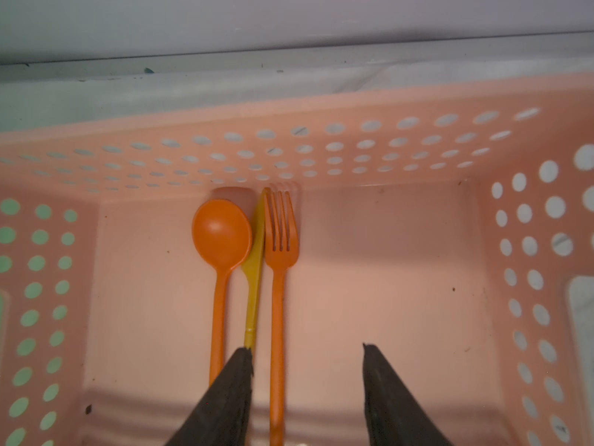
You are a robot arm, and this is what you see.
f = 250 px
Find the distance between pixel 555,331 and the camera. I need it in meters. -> It's roughly 0.108 meters from the lens.
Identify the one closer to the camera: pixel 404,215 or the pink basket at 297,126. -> It's the pink basket at 297,126.
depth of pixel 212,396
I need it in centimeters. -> Depth: 7.1 centimeters.
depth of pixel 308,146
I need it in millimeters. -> Around 117 millimeters.
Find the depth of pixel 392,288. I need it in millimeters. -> That's 155 millimeters.
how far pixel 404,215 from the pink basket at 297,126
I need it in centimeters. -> Roughly 9.5 centimeters in a straight line.
